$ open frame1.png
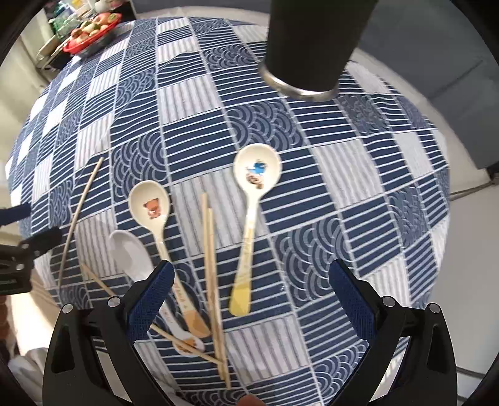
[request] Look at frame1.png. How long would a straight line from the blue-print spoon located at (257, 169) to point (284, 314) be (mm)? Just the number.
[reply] 137
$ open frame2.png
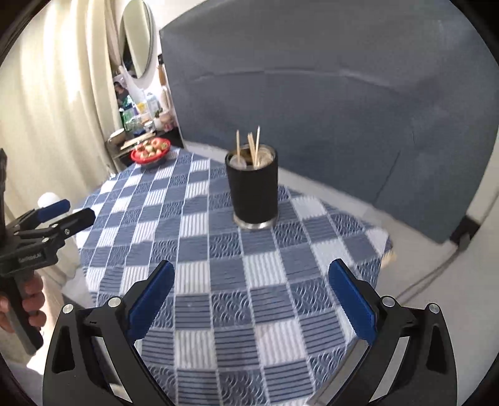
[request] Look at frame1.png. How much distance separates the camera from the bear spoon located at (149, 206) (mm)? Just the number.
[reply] 167
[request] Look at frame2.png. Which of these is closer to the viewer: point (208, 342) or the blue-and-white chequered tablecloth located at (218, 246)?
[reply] point (208, 342)
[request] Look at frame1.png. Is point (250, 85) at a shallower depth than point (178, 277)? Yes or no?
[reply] No.
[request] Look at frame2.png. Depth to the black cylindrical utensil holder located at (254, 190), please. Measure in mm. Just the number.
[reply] 369
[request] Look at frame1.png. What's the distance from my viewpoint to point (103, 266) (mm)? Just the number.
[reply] 156
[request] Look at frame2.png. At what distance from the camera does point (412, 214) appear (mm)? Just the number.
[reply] 357
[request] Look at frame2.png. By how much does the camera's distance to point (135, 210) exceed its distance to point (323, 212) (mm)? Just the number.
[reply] 70
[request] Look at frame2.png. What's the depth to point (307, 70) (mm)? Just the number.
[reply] 349
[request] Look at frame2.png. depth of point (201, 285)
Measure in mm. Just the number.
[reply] 351
